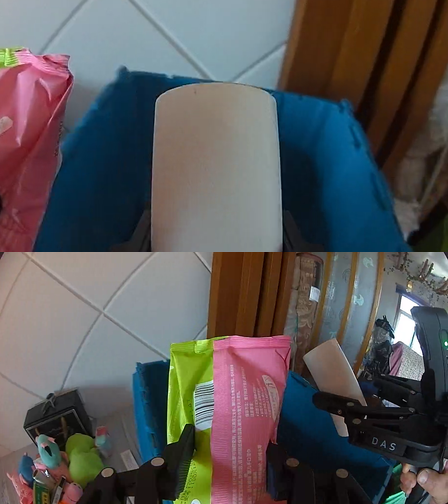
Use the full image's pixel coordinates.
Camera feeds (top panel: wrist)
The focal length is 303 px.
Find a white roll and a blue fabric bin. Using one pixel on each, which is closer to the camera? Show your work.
White roll: pixel (219, 196), depth ≈ 8.8 cm
Blue fabric bin: pixel (341, 177), depth ≈ 45.4 cm
Comparison: 8.8 < 45.4
Closer: white roll
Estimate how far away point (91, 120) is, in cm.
39.2
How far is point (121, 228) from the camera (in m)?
0.49
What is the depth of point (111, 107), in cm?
44.7
